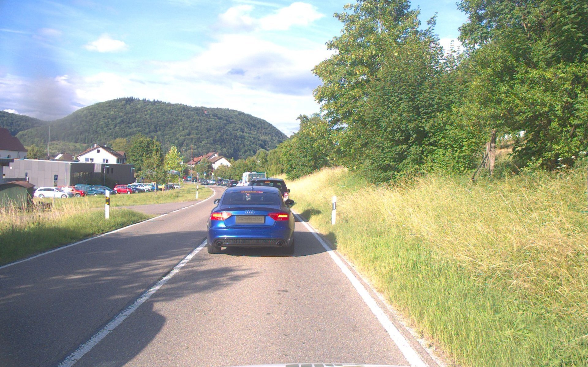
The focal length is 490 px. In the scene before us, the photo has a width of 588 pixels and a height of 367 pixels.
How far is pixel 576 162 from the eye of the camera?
11.7 m

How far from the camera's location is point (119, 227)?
15.6 meters

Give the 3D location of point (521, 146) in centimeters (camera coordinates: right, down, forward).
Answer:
(636, -93, 1410)

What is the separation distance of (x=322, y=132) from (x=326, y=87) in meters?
4.07

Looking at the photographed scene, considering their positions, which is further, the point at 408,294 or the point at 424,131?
the point at 424,131

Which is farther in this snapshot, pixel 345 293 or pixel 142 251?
pixel 142 251

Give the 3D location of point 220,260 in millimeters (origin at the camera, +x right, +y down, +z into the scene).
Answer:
(-1527, 1471, 9570)

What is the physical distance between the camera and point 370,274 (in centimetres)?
820

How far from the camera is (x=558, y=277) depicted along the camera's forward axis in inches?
228

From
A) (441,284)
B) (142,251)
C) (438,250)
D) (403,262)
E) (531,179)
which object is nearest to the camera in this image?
(441,284)

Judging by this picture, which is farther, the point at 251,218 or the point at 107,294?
the point at 251,218

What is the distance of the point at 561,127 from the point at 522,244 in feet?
21.0

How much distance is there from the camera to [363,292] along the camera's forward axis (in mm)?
6927

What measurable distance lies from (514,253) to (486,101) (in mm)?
7643

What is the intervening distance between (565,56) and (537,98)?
9.22ft

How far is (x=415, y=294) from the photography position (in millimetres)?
6561

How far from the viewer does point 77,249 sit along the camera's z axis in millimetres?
10768

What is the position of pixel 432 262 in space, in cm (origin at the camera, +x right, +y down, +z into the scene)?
(225, 131, 831)

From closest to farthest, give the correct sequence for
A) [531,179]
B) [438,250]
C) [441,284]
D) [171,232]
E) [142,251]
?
1. [441,284]
2. [438,250]
3. [142,251]
4. [531,179]
5. [171,232]

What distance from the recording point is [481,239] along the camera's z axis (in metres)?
9.13

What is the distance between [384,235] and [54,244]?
25.4 feet

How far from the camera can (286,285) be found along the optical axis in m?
7.40

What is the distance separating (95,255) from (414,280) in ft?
21.2
